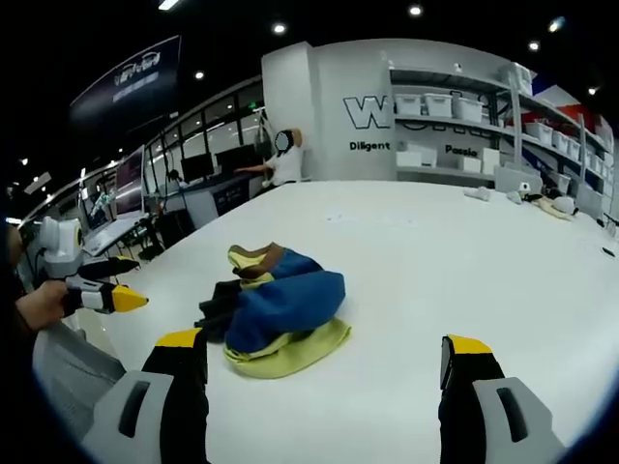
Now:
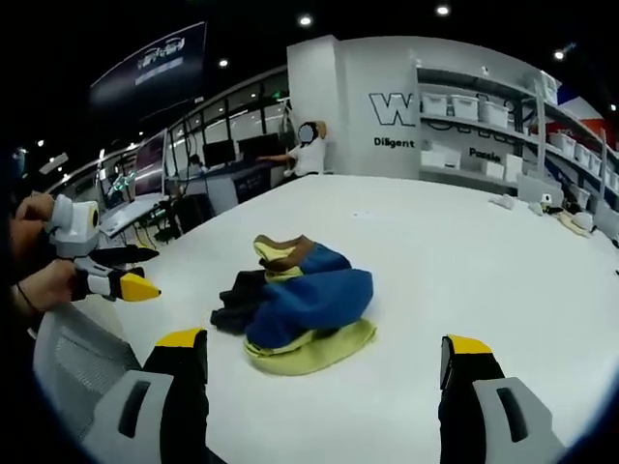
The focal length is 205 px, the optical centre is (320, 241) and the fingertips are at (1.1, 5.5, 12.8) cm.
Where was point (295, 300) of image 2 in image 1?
[267, 304]
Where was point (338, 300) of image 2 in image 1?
[310, 302]
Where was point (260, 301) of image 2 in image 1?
[236, 308]
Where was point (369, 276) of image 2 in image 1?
[341, 278]
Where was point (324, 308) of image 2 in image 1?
[296, 311]
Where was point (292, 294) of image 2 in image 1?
[264, 299]
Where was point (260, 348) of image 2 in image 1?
[239, 353]
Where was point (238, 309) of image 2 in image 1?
[216, 319]
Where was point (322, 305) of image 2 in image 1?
[294, 308]
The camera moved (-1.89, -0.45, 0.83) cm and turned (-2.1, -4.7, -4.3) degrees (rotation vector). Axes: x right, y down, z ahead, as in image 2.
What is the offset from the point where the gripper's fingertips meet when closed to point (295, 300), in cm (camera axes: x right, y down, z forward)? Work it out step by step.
Match in image 1: (267, 304)
Lens distortion: too large to triangulate
Estimated depth ≈ 20.1 cm
Right of the camera ≈ -2.6 cm
Down from the camera ≈ 6.0 cm
From the fingertips = (right, down, depth) - fingertips = (-2.6, 6.0, 20.1) - (1.1, 5.5, 12.8) = (-3.7, 0.5, 7.3) cm
If I closed now, would that point be between the fingertips? no
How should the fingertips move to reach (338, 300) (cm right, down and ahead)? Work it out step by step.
Match in image 1: (310, 302)
Lens distortion: too large to triangulate
Estimated depth ≈ 21.0 cm
Right of the camera ≈ 2.0 cm
Down from the camera ≈ 6.2 cm
From the fingertips = (right, down, depth) - fingertips = (2.0, 6.2, 21.0) - (1.1, 5.5, 12.8) = (0.9, 0.7, 8.2) cm
If I closed now, would that point be between the fingertips? no
